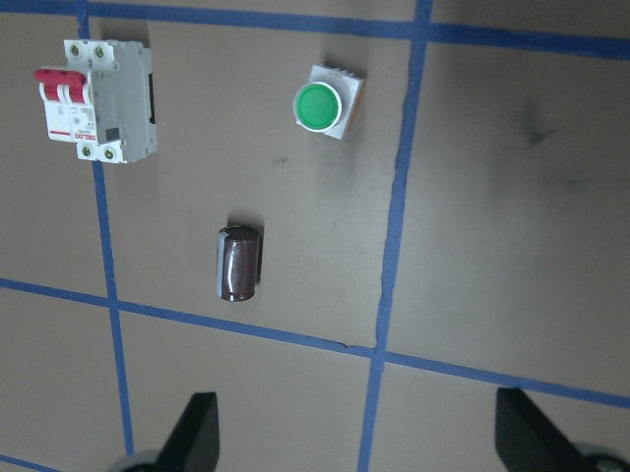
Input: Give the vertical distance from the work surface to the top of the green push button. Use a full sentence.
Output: The top of the green push button is 6.1 cm above the work surface.
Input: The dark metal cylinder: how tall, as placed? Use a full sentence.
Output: As it sits, the dark metal cylinder is 2.8 cm tall.
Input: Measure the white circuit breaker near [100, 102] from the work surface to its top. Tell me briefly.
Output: The white circuit breaker near [100, 102] stands 7.2 cm high.
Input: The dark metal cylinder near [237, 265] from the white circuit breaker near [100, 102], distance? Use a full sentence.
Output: Between the dark metal cylinder near [237, 265] and the white circuit breaker near [100, 102], the distance is 13.8 cm.
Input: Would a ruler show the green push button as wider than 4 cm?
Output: no
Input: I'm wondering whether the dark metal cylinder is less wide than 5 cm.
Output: yes
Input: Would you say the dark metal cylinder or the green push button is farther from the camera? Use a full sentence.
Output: Comparing the green push button and the dark metal cylinder, the more distant object is the dark metal cylinder.
